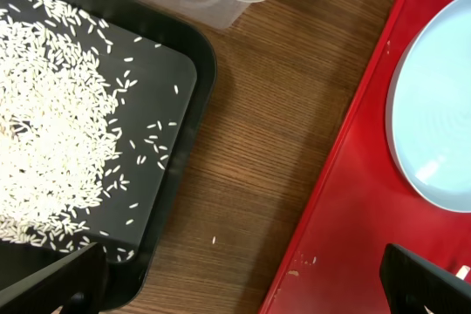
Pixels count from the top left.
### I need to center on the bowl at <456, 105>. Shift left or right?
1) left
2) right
2) right

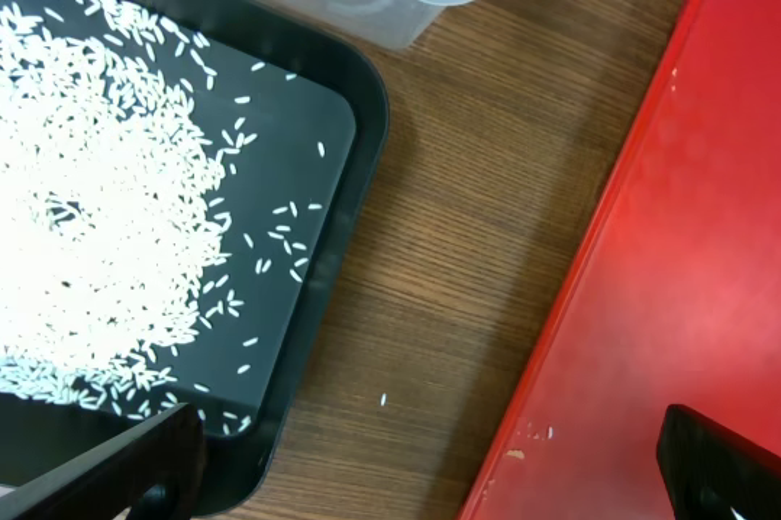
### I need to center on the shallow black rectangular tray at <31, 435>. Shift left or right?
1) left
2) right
1) left

